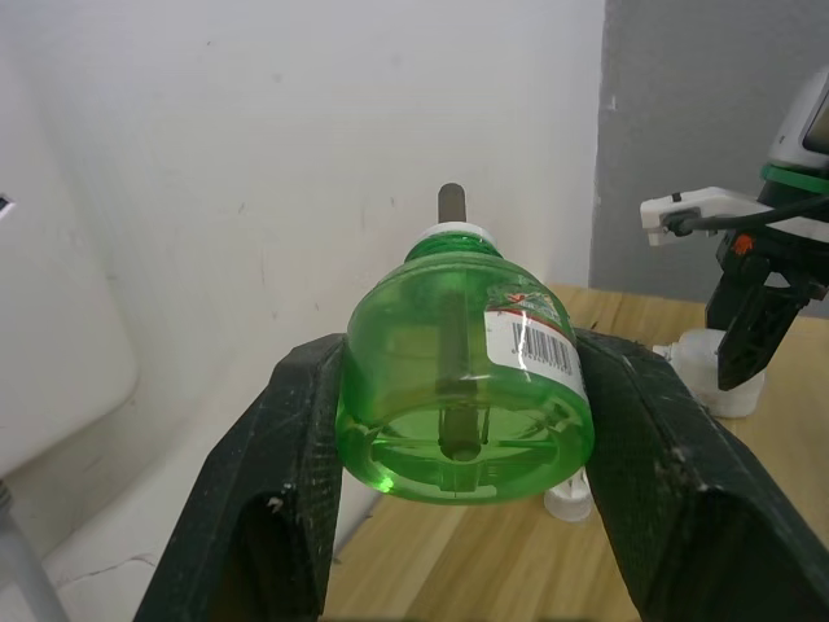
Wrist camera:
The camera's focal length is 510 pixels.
Range to the green liquid bottle near (x=464, y=390), in millimetres? Use a full sentence. Measured from the camera, the green liquid bottle near (x=464, y=390) is 71 mm away.
Determine the physical width of the green liquid bottle near (x=464, y=390). (Unit: millimetres) Use a full sentence. From the image, the width of the green liquid bottle near (x=464, y=390) is estimated at 40 mm.
What's the real length of the green liquid bottle near (x=464, y=390), longest dimension, in millimetres? Use a full sentence. Based on the photo, the length of the green liquid bottle near (x=464, y=390) is estimated at 59 mm.
